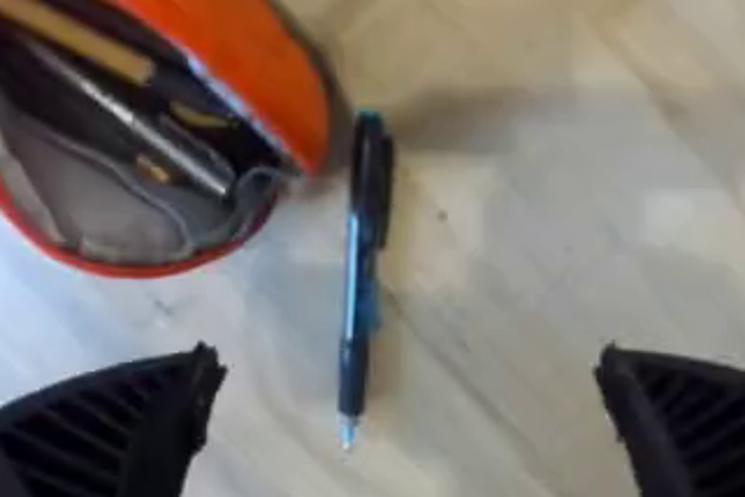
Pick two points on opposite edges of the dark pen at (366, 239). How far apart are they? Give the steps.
Real size ≈ 14.7 cm
Endpoints: (350, 449), (377, 114)
Size in pixels = √((377 - 350)² + (449 - 114)²) = 336 px
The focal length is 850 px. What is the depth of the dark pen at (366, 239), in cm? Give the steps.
Depth = focal length · real size / size in pixels = 850 · 14.7 / 336 = 37.2 cm
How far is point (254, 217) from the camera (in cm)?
32.6
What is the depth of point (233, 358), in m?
0.376
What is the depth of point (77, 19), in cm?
31.6
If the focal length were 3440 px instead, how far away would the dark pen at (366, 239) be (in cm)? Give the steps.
Depth = focal length · real size / size in pixels = 3440 · 14.7 / 336 = 150.5 cm
